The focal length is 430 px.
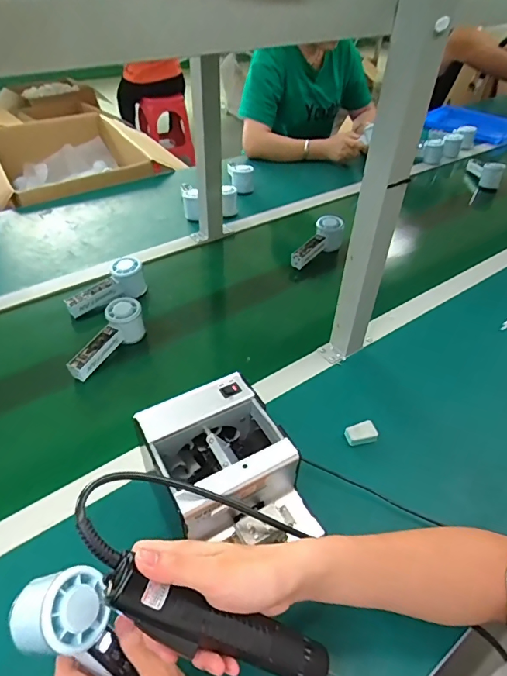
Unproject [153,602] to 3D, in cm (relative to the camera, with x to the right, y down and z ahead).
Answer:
(-7.0, 18.6, 30.4)

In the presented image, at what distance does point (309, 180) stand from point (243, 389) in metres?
0.943

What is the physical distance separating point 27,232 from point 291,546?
3.053ft

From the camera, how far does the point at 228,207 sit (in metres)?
1.029

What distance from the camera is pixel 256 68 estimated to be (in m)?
1.268

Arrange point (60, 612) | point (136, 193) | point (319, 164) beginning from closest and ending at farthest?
point (60, 612) → point (136, 193) → point (319, 164)

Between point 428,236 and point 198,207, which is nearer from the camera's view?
point 198,207

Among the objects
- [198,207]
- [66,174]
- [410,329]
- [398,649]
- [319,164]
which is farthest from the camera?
[66,174]

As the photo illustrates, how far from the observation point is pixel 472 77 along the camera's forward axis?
5.973 feet

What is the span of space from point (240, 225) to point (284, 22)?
666 millimetres

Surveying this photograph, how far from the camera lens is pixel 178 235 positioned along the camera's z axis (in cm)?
102.2

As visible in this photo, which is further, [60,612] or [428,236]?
[428,236]

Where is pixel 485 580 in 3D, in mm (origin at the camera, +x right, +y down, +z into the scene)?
(204, 213, 381)

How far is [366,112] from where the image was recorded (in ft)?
5.071

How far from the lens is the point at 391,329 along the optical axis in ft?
2.629

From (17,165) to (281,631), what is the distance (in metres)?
1.601

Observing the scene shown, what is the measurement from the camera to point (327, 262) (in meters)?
0.953

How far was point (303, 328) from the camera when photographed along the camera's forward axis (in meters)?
0.994

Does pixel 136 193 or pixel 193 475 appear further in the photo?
pixel 136 193

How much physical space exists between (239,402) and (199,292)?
484mm

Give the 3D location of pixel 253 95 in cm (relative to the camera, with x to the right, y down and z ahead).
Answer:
(0.1, -71.8, 128.6)

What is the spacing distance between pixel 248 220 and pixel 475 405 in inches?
24.17

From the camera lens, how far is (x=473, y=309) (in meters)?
0.826
